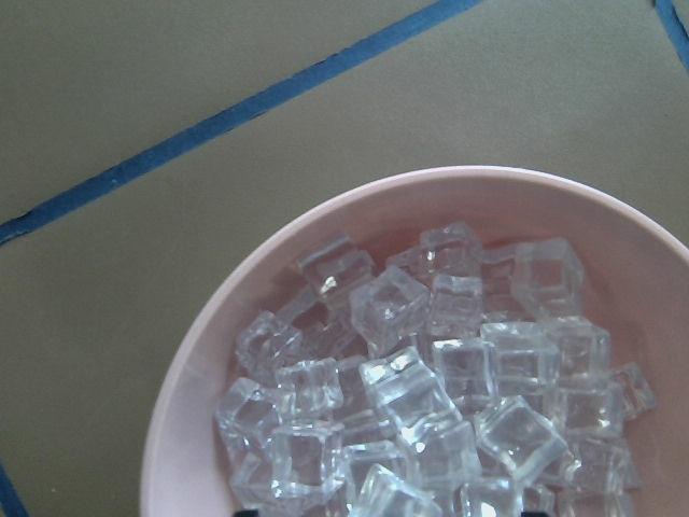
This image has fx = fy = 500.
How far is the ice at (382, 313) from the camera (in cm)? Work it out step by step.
True size ≈ 3.1 cm
Opposite edges: (358, 330), (424, 286)
Size in the image = √((424 − 358)² + (330 − 286)²) = 79 px
Depth = focal length × true size ÷ size in the image = 500 × 3.1 ÷ 79 = 19.6 cm
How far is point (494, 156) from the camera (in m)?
0.254
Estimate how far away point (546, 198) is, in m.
0.163
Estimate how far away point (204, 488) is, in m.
0.181
